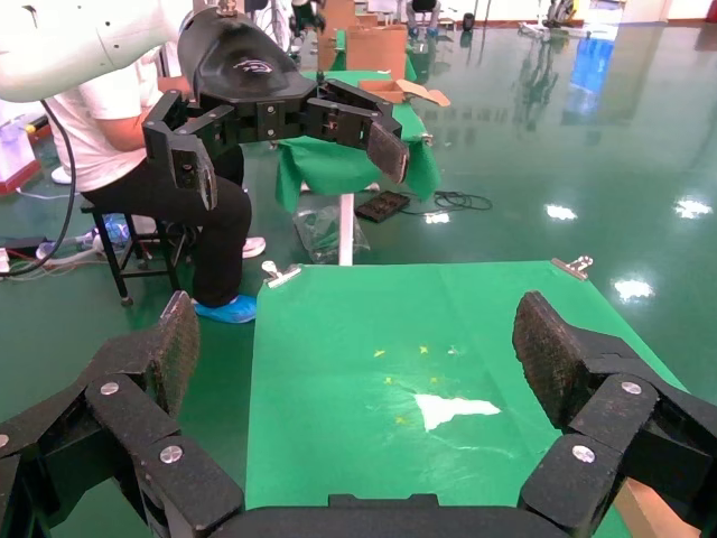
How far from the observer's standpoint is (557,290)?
848 mm

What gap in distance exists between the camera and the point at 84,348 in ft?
5.251

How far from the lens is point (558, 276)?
0.882 meters

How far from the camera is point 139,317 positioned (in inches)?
68.15
